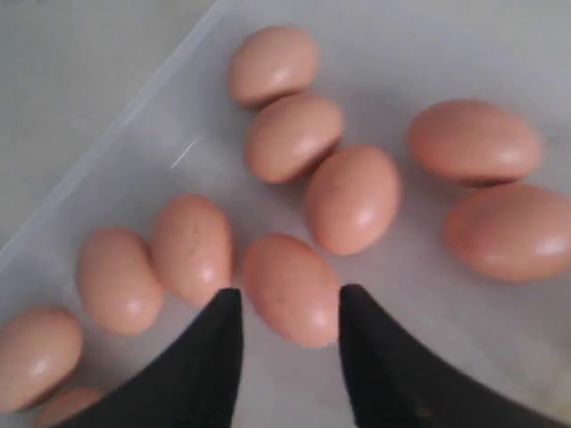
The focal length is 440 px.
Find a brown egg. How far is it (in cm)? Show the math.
Position in the image: (353, 191)
Endpoints: (314, 237), (392, 159)
Size in the image = sqrt((392 - 314)^2 + (237 - 159)^2) = 110 px
True size: about 5.3 cm
Distance = focal length * true size / size in the image = 440 * 5.3 / 110 = 21.2 cm
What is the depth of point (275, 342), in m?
0.235
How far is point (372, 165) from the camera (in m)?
0.203
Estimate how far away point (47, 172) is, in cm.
28.7
